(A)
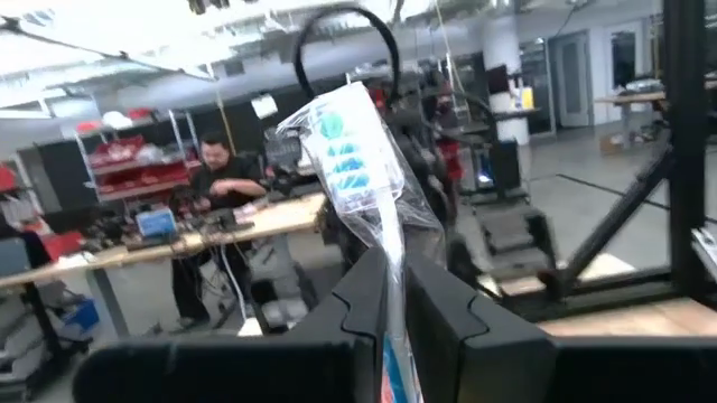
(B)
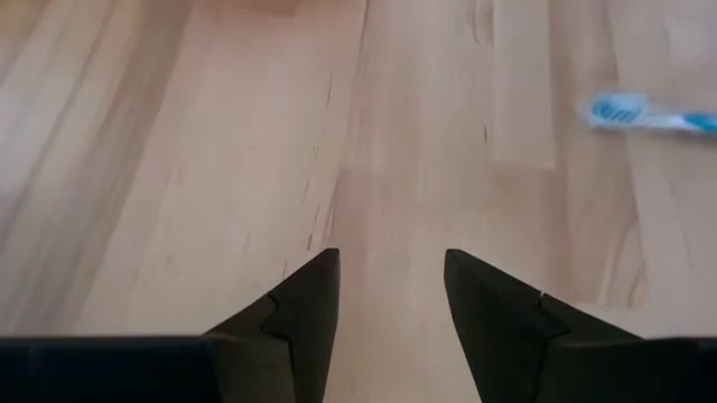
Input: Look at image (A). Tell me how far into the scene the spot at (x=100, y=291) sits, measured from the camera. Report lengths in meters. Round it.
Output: 2.3 m.
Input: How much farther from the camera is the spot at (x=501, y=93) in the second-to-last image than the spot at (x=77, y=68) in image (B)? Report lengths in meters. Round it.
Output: 3.7 m.
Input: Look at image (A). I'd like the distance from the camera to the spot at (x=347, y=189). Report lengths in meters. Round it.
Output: 0.1 m.
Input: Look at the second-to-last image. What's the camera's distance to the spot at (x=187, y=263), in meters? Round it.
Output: 2.6 m.
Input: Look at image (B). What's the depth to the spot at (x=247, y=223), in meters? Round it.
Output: 0.2 m.
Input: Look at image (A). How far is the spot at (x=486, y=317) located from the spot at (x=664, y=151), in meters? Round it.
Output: 0.6 m.
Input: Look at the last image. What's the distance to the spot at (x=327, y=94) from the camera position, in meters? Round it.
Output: 0.2 m.
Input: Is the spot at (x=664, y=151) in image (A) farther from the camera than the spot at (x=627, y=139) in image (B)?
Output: Yes.
